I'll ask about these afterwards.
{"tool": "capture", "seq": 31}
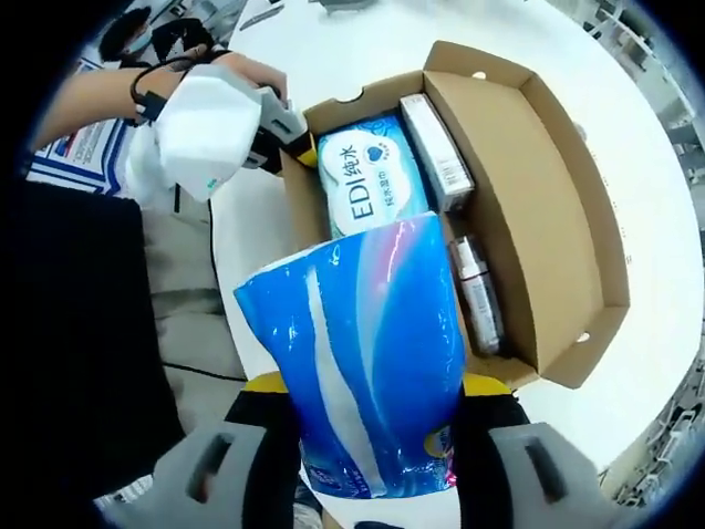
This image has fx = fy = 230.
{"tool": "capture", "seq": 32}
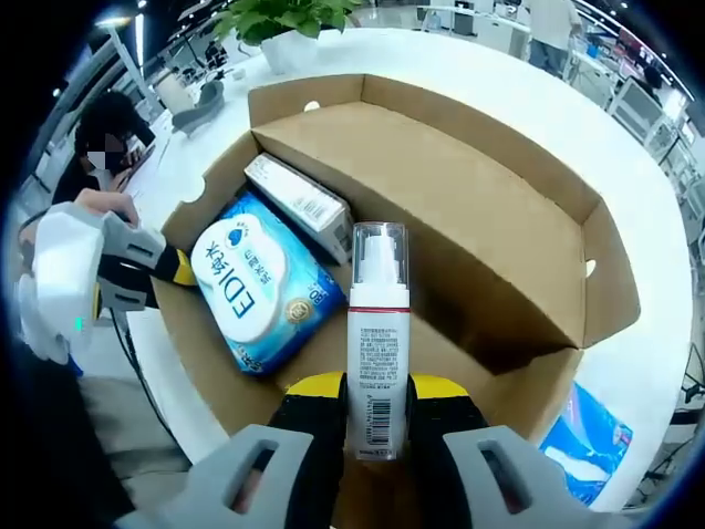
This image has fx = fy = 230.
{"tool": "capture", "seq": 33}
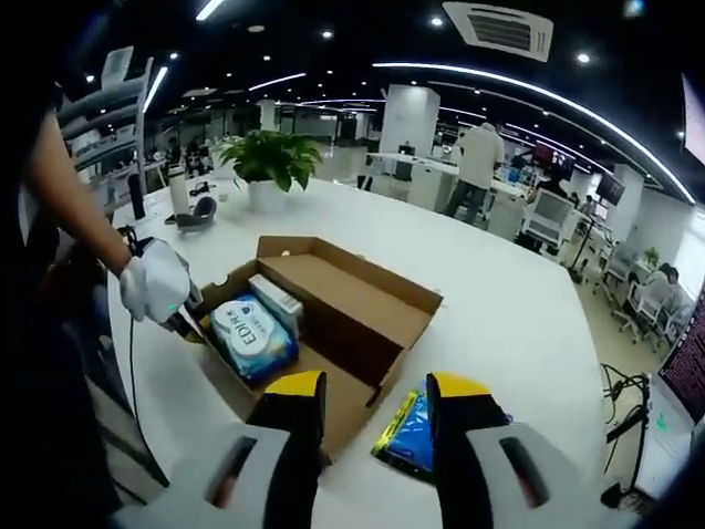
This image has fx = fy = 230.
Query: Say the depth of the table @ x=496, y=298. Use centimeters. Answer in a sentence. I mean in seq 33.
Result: I'd estimate 49.3cm.
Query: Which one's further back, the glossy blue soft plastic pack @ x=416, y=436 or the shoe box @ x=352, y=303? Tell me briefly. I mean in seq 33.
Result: The shoe box, by depth.
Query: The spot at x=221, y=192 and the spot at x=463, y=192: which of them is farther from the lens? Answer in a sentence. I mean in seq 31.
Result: The spot at x=221, y=192 is more distant.
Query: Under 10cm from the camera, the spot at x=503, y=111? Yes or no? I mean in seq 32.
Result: no
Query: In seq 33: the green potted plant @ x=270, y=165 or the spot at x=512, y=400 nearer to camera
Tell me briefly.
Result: The spot at x=512, y=400, I think.
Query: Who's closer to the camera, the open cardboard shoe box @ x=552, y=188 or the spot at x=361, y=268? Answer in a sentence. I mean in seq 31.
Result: That would be the spot at x=361, y=268.
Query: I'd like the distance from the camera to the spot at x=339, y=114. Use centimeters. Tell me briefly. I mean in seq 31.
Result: Roughly 19.8cm.
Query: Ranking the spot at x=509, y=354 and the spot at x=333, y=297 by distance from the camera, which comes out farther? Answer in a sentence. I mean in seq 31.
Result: It's the spot at x=509, y=354.
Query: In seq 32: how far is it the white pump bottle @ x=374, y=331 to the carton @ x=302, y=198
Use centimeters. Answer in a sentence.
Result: That's roughly 10.8cm.
